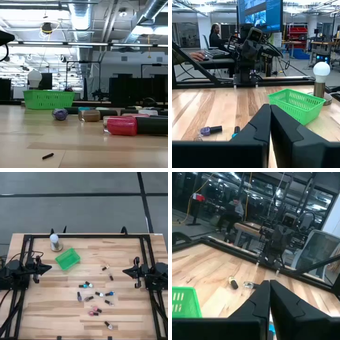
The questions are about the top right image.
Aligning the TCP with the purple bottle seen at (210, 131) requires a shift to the left.
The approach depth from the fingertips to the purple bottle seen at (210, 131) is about 9.2 inches.
